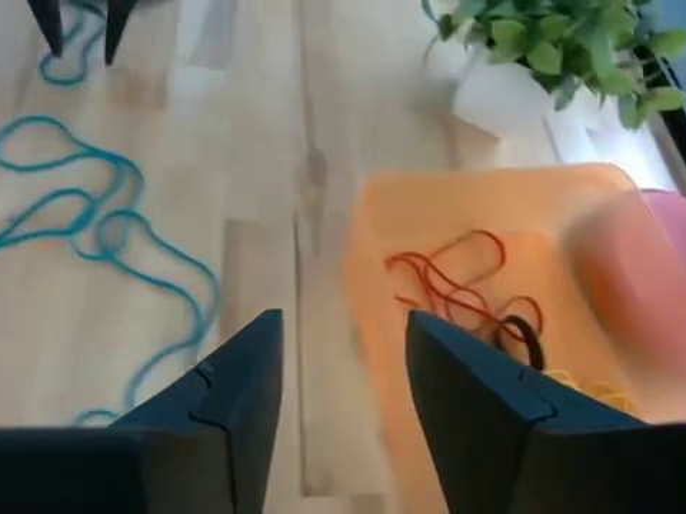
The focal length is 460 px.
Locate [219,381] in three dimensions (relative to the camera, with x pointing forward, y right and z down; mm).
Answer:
(69, -19, 19)

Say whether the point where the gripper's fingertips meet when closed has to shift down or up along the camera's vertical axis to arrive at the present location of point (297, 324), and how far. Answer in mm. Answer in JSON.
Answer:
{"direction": "down", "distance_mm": 21}

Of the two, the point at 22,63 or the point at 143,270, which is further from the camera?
the point at 22,63

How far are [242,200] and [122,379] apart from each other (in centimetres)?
12.7

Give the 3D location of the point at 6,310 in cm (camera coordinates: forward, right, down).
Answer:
(22.4, -17.1, 2.7)

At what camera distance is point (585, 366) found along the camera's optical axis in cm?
30.8

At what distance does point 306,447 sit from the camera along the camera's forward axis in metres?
0.238

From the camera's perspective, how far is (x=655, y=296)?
29.4 cm

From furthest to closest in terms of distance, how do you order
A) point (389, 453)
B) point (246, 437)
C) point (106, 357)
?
point (389, 453)
point (106, 357)
point (246, 437)

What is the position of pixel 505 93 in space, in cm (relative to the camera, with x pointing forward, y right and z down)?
(33.6, 11.3, -11.5)

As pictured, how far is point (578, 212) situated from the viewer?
335mm

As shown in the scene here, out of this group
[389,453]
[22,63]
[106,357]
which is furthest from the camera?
[22,63]

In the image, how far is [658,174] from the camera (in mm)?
422

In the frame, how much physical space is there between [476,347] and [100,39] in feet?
1.148

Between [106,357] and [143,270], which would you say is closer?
[106,357]

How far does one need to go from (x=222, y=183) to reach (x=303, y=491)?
0.606ft

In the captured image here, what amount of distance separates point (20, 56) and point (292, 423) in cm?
29.5

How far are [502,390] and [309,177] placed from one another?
0.851ft

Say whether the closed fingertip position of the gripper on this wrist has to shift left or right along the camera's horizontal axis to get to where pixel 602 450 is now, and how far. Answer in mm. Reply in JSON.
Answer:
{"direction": "right", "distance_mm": 25}

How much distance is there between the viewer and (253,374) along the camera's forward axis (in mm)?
72

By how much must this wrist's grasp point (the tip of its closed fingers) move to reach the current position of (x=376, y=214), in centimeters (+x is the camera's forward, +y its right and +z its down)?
(15.7, 1.6, -4.2)

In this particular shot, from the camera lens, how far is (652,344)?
0.304 m

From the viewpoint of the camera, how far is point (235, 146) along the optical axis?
1.015 ft

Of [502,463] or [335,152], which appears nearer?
[502,463]

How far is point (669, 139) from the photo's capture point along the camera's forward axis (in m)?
0.452

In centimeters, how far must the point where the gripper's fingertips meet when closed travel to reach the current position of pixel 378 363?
16.6
